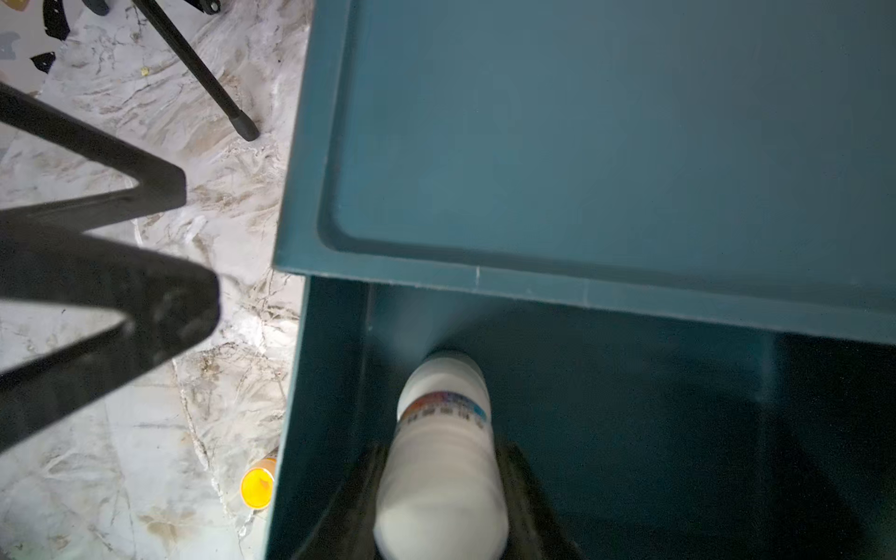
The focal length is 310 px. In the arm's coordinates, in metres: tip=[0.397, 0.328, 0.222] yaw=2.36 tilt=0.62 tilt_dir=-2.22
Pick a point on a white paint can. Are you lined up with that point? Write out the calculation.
White paint can: at (444, 436)
Where the gripper would land if lowered vertically: (443, 457)
Offset right in the image ≈ 0.002 m
Offset up in the image ≈ 0.011 m
Image right, in the arm's axes = (cos(yaw), sin(yaw)) = (cos(2.36), sin(2.36)) = (-0.710, 0.704)
Image up, in the arm's axes = (-sin(yaw), cos(yaw)) = (-0.704, -0.710)
Move = offset right × image right + offset up × image up = 0.002 × (-0.710, 0.704) + 0.011 × (-0.704, -0.710) = (-0.009, -0.006) m
Goal = tip + move = (0.397, 0.328) + (-0.009, -0.006) = (0.388, 0.322) m
Length of the move = √((-0.009)² + (-0.006)²) = 0.011 m
Lined up (within 0.02 m)? 0.011 < 0.02, so yes
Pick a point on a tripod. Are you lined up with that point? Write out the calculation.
Tripod: at (203, 72)
Where the gripper would land if lowered vertically: (443, 457)
Offset right in the image ≈ -0.222 m
Offset up in the image ≈ 0.241 m
Image right, in the arm's axes = (cos(yaw), sin(yaw)) = (cos(2.36), sin(2.36)) = (-0.710, 0.704)
Image up, in the arm's axes = (-sin(yaw), cos(yaw)) = (-0.704, -0.710)
Move = offset right × image right + offset up × image up = -0.222 × (-0.710, 0.704) + 0.241 × (-0.704, -0.710) = (-0.012, -0.327) m
Goal = tip + move = (0.397, 0.328) + (-0.012, -0.327) = (0.385, 0.001) m
Length of the move = √((-0.012)² + (-0.327)²) = 0.327 m
Lined up (within 0.02 m)? 0.327 ≥ 0.02, so no
